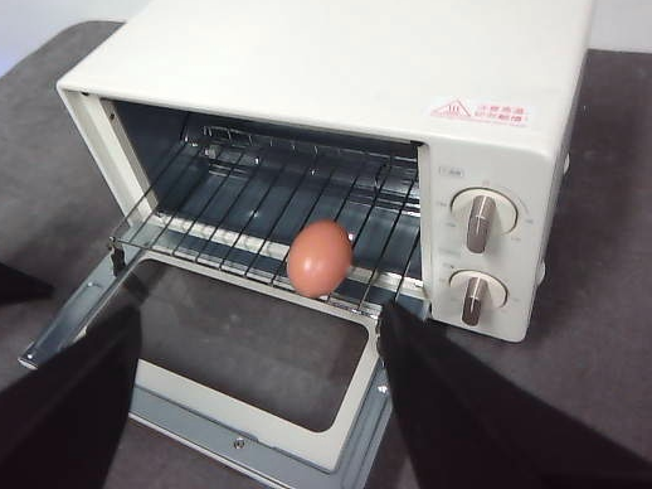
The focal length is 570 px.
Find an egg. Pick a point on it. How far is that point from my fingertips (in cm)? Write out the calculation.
Where the fingertips would meet: pixel (263, 321), depth ≈ 12.3 cm
Egg: pixel (320, 255), depth ≈ 39.9 cm
Ahead = object depth - fingertip depth = 39.9 - 12.3 = 27.6 cm
Right of the fingertips ≈ 4.2 cm
Down from the fingertips ≈ 2.0 cm
Distance = √(ahead² + right² + down²) = √(27.6² + 4.2² + 2.0²) = 28.0 cm
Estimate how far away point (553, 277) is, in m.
0.464
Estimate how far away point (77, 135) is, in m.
0.767
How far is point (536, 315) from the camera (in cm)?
44.3
